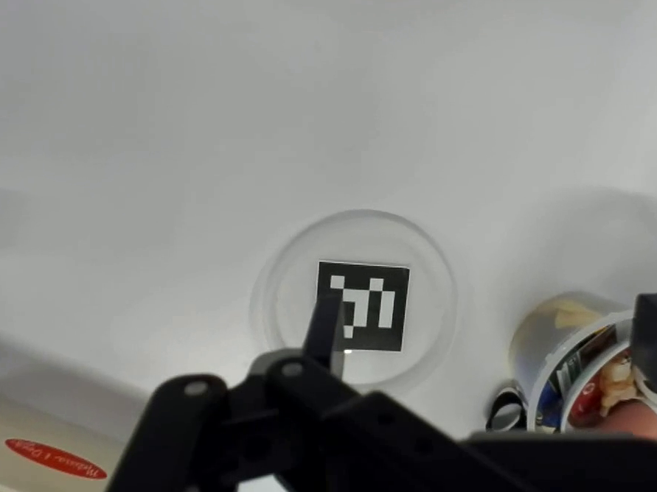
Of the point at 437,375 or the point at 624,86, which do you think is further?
the point at 437,375

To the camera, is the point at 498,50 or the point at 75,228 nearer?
the point at 498,50

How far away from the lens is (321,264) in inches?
12.96

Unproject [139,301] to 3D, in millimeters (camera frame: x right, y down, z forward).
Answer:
(-110, 33, 335)

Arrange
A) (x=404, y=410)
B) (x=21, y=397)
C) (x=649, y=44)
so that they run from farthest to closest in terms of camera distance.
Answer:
(x=21, y=397), (x=649, y=44), (x=404, y=410)

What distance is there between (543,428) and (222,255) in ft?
0.697

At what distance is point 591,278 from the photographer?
1.092 ft

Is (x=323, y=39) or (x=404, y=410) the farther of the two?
(x=323, y=39)

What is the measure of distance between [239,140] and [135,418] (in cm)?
18.5

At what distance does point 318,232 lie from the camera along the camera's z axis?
0.324 m

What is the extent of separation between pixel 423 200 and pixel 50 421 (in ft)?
0.853

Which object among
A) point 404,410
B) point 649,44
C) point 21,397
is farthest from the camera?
point 21,397

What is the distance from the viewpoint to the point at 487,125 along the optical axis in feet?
1.016

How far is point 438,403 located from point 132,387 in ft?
0.631

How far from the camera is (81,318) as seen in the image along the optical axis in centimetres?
33.7

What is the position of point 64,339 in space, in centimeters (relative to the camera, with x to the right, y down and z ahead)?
(-15.5, 5.6, 34.0)

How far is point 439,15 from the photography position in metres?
0.296

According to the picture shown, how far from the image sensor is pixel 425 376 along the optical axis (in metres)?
0.348

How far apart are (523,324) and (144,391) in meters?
0.241

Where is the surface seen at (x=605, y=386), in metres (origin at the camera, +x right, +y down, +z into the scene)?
(0.151, 0.077, 0.281)

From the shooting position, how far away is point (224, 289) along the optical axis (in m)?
0.333

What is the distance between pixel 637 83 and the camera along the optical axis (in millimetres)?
303

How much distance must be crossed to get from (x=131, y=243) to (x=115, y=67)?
0.097 m
